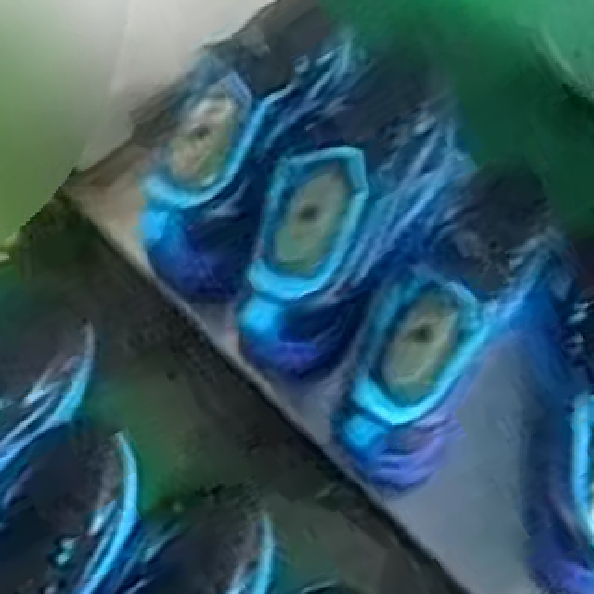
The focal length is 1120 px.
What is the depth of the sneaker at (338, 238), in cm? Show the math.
Edges: (438, 85), (241, 351)
Real span across the view: about 22.7 cm
Apparent span = sqrt((438 - 241)^2 + (351 - 85)^2) = 331 px
Depth = focal length * real span / apparent span = 1120 * 22.7 / 331 = 76.8 cm
